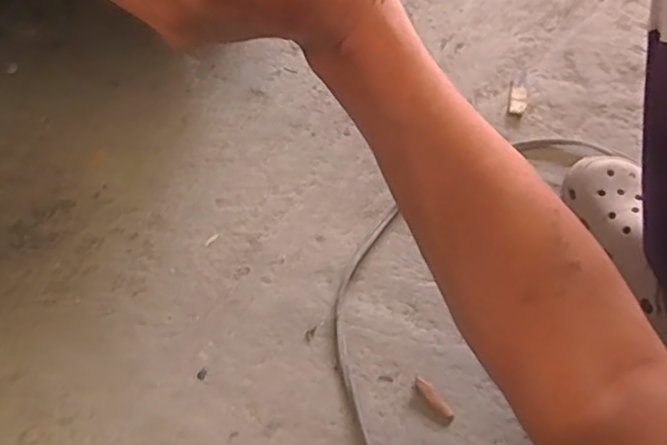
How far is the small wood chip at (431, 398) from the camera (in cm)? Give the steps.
Edge pixels: (414, 379), (452, 423)
True size ≈ 6.1 cm
Apparent size = √((452 - 414)² + (423 - 379)²) = 58 px
Focal length ≈ 580 px
Distance from the camera = focal length × true size / apparent size = 580 × 6.1 / 58 = 61.0 cm
